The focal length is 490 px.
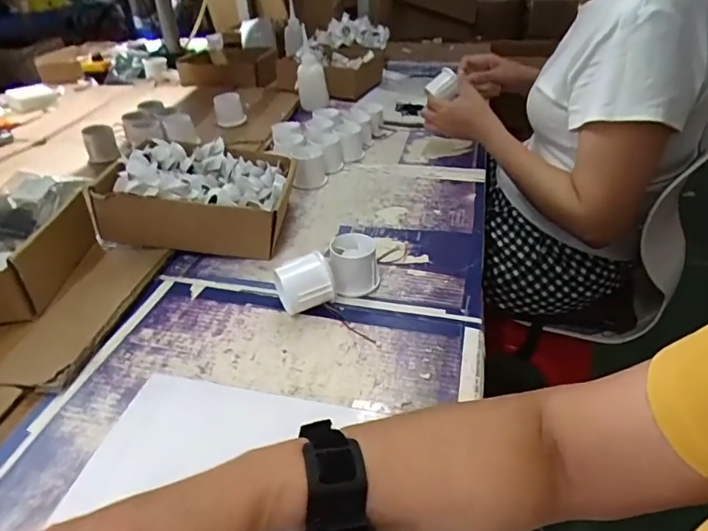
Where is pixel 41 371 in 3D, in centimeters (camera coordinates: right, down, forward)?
(-27.8, 9.4, 43.3)

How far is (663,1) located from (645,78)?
0.289 feet

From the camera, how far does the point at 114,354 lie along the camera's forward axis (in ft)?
1.535

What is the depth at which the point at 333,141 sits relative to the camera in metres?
0.793

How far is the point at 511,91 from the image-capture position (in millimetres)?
919

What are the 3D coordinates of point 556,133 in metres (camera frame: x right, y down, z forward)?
(0.313, -0.204, 0.751)

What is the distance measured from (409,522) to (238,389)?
0.195 metres

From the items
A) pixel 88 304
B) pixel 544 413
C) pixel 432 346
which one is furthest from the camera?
pixel 88 304

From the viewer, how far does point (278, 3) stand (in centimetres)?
169.7

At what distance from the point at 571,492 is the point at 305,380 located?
8.93 inches

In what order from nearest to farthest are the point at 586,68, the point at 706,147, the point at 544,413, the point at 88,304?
the point at 544,413 → the point at 88,304 → the point at 586,68 → the point at 706,147

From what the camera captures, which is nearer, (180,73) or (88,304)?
(88,304)

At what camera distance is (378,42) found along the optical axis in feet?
4.208

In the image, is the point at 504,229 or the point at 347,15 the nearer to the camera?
the point at 504,229

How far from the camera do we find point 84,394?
0.428 metres

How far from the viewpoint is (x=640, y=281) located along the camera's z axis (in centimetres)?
90.4

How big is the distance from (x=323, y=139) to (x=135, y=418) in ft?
1.811

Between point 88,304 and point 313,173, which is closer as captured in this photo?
point 88,304

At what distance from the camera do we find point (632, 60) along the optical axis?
1.919 ft

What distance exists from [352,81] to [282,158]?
44.7 centimetres

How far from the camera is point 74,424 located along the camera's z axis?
1.321 ft

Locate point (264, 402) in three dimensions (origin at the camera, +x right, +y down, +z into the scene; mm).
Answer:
(-77, 118, 420)

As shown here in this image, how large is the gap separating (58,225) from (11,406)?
8.58 inches
